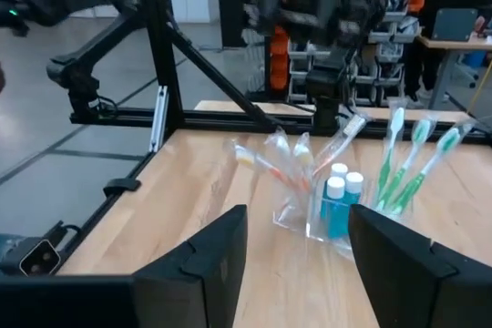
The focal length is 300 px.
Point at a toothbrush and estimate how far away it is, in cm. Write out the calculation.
Position in the image: (420, 136)
Edges: (384, 208), (427, 120)
Span in pixels = √((427 − 384)² + (208 − 120)²) = 98 px
Actual span ≈ 12.3 cm
Distance from the camera = focal length × actual span ÷ span in pixels = 300 × 12.3 ÷ 98 = 37.7 cm
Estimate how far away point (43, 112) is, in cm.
275.4
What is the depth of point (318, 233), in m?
0.428
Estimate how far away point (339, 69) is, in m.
0.597
